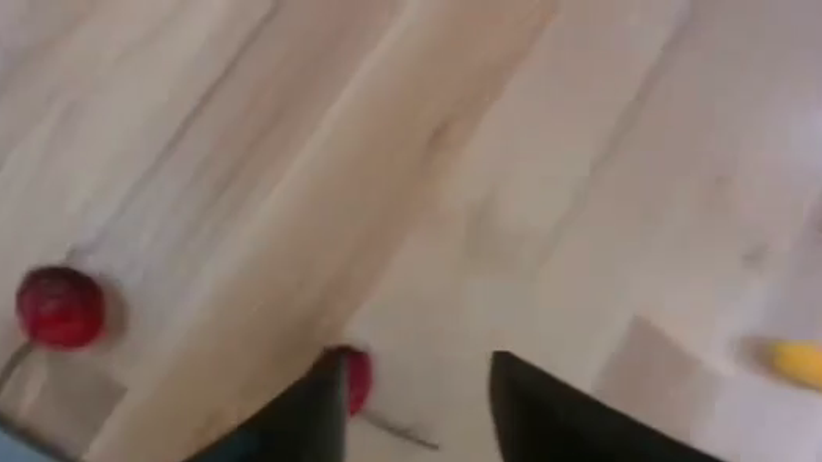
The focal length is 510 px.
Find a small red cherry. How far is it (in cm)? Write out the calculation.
Pixel: (60, 296)
Opposite edges: (60, 266), (60, 348)
Size in pixels = 348 - 266 = 82 px
Real size ≈ 2.2 cm
Distance from the camera = focal length × real size / size in pixels = 510 × 2.2 / 82 = 13.7 cm
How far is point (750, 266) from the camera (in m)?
0.201
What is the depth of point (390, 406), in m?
0.167
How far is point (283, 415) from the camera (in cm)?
7.5
